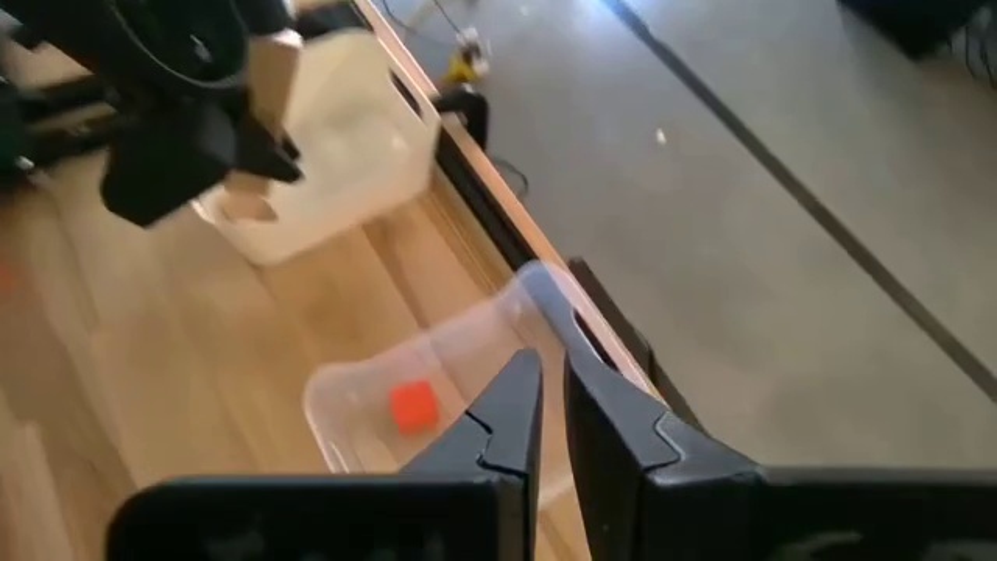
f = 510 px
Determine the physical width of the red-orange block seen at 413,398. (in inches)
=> Approximately 1.3 in.
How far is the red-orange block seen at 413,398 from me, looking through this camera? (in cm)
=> Approximately 39.3 cm.
